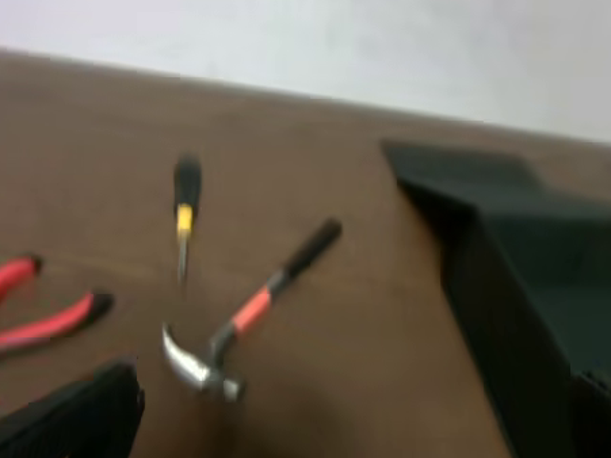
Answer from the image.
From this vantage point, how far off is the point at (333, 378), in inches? 11.0 inches.
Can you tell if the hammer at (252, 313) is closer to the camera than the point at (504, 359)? No.
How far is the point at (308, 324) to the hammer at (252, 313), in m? 0.039 meters.
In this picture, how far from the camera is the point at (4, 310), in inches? 11.4 inches.
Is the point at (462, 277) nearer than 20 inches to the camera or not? Yes.
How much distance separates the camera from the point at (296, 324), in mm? 308 millimeters.
